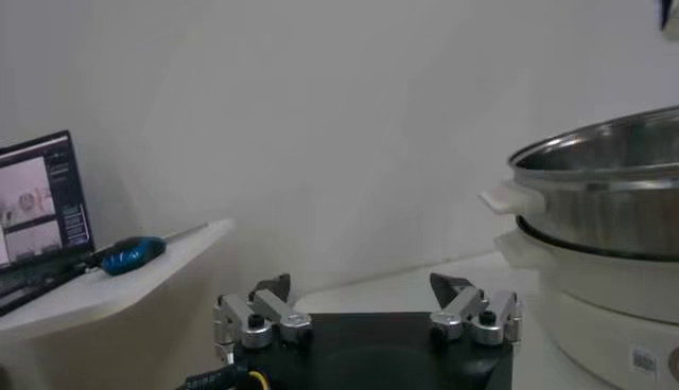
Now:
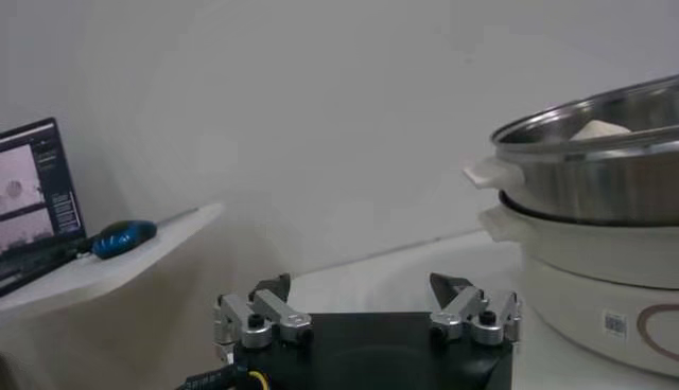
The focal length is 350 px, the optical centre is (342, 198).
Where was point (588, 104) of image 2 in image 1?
[607, 128]
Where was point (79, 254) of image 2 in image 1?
[87, 269]
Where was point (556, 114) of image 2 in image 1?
[575, 138]
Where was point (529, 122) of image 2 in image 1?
[548, 145]
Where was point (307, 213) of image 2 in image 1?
[316, 230]
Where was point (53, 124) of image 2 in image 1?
[67, 136]
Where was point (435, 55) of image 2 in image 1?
[448, 75]
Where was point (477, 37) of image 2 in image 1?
[491, 58]
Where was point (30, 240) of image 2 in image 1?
[38, 252]
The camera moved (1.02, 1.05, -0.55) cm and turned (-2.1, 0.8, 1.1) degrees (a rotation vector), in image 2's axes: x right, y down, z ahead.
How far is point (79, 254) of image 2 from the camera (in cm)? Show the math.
In image 1: (87, 269)
Lens distortion: small
Corrected for the turn = (87, 269) rotated by (2.1, -0.8, -1.1) degrees = (83, 261)
Disparity in y = 261 - 254 = 7 px, too small to triangulate
Depth by eye ~ 53.1 cm
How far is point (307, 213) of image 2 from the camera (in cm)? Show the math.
In image 1: (316, 230)
Lens distortion: small
Corrected for the turn = (316, 230) rotated by (2.1, -0.8, -1.1) degrees = (312, 218)
Disparity in x = 312 - 307 = 5 px, too small to triangulate
Depth by eye ~ 72.9 cm
